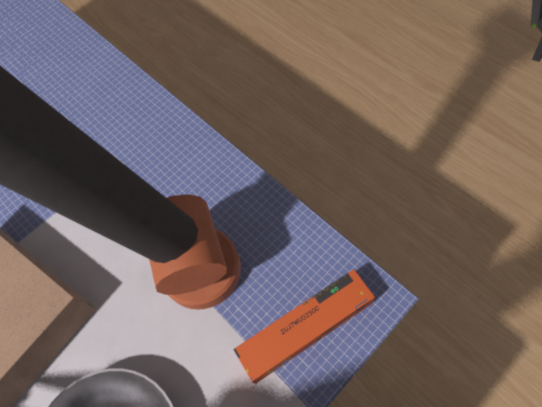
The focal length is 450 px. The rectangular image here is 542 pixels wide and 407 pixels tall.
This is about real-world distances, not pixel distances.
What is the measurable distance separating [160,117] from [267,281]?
348mm

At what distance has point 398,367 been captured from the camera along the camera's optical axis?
123.1 centimetres

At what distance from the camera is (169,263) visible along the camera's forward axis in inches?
20.17

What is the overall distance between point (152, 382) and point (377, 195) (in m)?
1.050

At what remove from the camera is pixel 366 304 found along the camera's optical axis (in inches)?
23.41

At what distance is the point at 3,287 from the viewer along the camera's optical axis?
0.606 metres

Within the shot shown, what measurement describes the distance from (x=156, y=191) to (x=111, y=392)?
0.978ft

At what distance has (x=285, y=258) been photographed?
0.659m

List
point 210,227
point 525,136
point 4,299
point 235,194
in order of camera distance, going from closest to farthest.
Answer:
point 210,227, point 4,299, point 235,194, point 525,136

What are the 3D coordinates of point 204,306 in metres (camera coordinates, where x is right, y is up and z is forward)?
(-0.090, -0.140, 0.621)

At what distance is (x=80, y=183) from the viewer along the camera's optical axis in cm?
34.7

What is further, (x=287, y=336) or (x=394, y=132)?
(x=394, y=132)

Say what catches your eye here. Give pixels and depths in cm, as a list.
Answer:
- box (303, 326): 57.5 cm

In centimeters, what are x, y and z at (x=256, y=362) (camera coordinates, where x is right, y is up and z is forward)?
(-1.8, -19.6, 56.2)

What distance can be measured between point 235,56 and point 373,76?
1.743 feet

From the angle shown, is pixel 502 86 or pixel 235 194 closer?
pixel 235 194

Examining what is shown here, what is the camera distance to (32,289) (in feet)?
1.973

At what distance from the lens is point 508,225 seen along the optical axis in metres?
1.375
